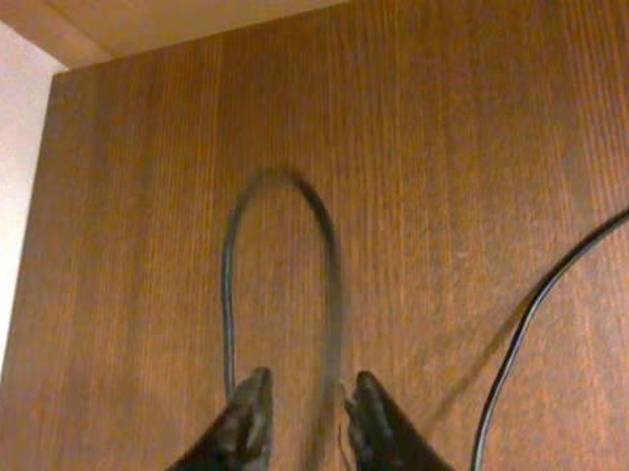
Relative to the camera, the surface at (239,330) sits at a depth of 22.4cm.
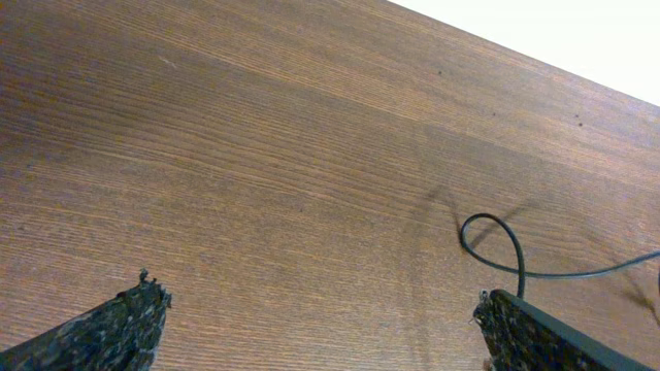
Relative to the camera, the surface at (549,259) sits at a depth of 32.6cm.
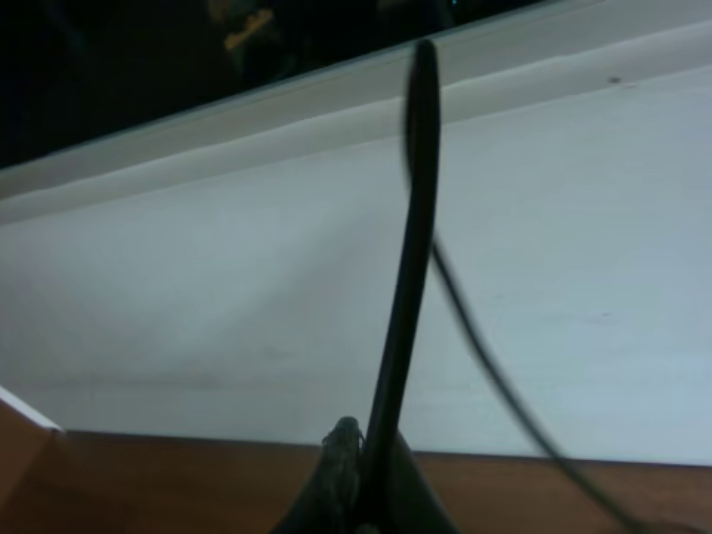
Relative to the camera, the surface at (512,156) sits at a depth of 25.8cm.
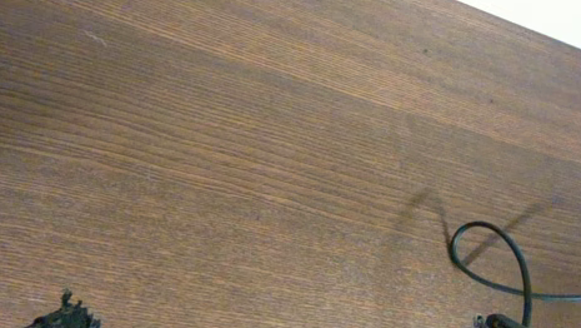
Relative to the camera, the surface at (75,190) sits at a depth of 23.9cm.
